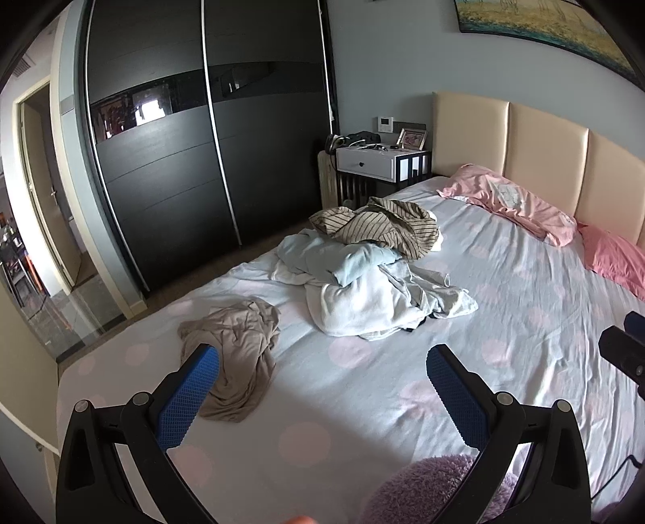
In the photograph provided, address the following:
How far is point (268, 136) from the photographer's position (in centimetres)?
142.3

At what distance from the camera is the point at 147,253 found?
1.227 m

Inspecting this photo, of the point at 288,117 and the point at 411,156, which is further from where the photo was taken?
the point at 288,117

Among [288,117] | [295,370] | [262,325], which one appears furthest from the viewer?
[288,117]

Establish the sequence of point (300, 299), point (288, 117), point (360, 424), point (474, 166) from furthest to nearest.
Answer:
1. point (288, 117)
2. point (474, 166)
3. point (300, 299)
4. point (360, 424)

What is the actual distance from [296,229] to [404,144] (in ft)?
3.239

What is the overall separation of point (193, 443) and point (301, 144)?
177.5 cm

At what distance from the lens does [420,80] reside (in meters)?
1.115

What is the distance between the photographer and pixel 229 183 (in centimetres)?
140.1

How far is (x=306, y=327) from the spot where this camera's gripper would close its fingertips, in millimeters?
342

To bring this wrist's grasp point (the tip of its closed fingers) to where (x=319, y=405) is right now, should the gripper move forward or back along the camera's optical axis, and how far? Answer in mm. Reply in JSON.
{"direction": "forward", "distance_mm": 204}

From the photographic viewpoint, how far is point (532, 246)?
2.080ft

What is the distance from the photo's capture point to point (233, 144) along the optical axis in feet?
4.269

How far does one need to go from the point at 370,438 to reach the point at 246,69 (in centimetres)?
176.9

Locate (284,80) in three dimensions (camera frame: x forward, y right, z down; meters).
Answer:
(1.286, -0.252, -1.290)

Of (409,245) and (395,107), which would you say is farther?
(395,107)

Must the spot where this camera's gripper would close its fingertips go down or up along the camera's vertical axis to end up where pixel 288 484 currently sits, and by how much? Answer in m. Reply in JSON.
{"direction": "down", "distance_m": 0.242}

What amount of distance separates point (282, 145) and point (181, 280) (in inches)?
44.28

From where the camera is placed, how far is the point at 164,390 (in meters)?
0.070

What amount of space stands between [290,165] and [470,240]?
52.71 inches

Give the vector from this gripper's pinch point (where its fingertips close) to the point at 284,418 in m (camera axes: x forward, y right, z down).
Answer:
(0.190, -0.055, 0.177)

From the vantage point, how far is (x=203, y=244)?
1464mm

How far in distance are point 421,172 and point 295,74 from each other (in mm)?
1096

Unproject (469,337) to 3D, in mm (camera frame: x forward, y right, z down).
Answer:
(406, 282, 121)

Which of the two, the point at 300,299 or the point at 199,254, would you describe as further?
the point at 199,254

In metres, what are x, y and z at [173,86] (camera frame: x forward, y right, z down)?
(0.892, -0.817, -1.029)

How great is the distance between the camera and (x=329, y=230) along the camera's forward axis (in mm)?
555
